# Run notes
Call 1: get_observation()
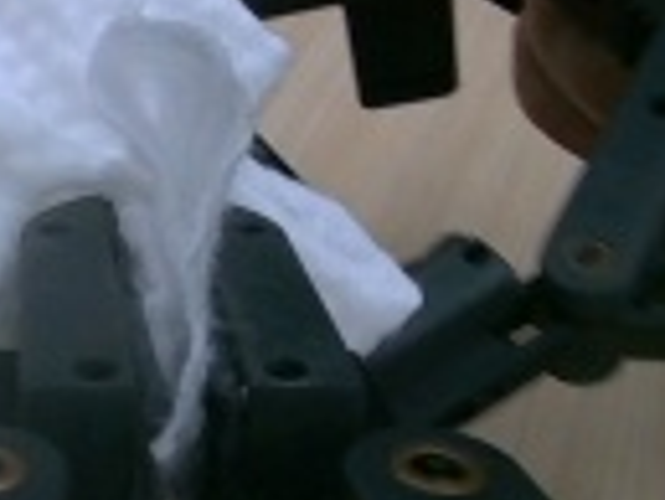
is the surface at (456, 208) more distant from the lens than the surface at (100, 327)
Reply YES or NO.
YES.
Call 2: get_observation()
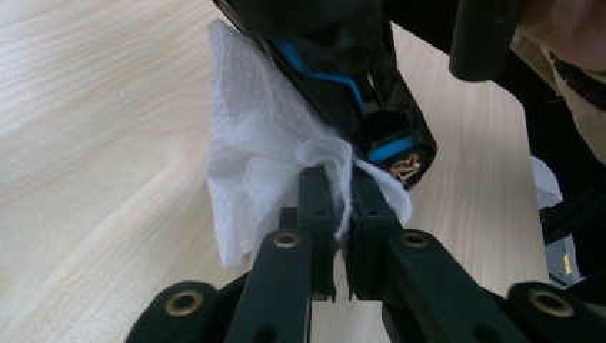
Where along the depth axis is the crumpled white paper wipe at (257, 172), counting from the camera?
Approx. 10.6 centimeters.
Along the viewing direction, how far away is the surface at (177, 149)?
Approx. 16.0 centimeters.
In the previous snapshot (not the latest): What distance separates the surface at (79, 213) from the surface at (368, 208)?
Approx. 24.2 centimeters.
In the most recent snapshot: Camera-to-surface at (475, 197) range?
Approx. 22.2 centimeters.
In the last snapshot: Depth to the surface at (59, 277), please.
Approx. 11.1 centimeters.
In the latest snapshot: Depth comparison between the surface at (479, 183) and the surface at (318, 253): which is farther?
The surface at (479, 183).
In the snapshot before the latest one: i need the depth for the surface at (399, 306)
Approx. 12.6 centimeters.
